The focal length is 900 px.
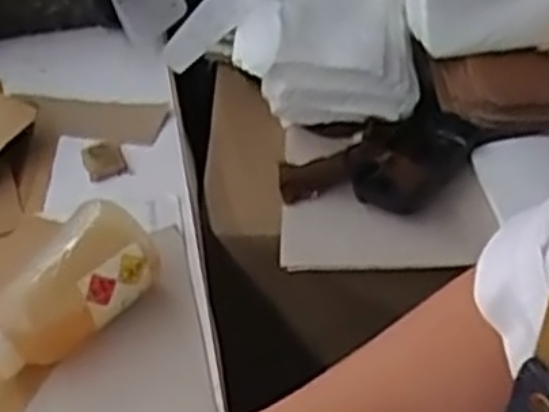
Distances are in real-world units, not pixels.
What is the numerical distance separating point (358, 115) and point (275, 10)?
0.342ft

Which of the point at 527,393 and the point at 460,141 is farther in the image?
the point at 460,141

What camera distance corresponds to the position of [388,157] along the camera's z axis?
64.6 cm

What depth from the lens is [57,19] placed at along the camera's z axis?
32.62 inches

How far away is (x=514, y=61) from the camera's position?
70.9cm

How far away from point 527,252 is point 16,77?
1.740 feet

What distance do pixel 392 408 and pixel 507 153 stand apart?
0.307m

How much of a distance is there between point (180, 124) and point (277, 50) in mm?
114

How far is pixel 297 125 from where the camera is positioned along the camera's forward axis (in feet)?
2.413

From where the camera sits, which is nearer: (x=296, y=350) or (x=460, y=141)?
(x=460, y=141)

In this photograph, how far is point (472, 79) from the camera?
0.704 m

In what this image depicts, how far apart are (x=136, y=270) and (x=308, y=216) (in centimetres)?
17.0

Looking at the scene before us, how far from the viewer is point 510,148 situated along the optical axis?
0.692m

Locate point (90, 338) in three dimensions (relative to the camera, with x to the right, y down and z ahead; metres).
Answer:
(-0.110, 0.079, 0.536)

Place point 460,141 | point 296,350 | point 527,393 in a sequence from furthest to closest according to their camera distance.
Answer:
point 296,350 > point 460,141 > point 527,393

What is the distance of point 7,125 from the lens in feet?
2.231

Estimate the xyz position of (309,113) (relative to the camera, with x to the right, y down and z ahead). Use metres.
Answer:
(0.027, -0.073, 0.713)

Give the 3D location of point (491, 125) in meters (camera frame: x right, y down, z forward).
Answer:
(0.164, -0.062, 0.699)

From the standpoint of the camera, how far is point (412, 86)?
2.333 feet

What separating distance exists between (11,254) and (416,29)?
0.361 metres

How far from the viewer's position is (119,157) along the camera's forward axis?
0.687 metres

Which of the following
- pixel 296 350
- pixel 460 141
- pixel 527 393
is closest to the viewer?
pixel 527 393
